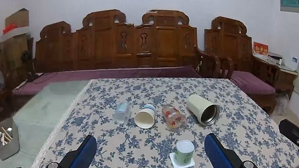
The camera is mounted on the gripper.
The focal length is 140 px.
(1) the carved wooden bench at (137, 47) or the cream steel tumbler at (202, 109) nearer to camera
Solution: cream steel tumbler
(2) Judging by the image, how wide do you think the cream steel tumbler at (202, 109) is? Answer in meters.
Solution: 0.080
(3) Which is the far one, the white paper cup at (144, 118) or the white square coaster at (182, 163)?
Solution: white paper cup
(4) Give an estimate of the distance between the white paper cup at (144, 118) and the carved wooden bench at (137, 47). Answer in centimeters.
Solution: 119.1
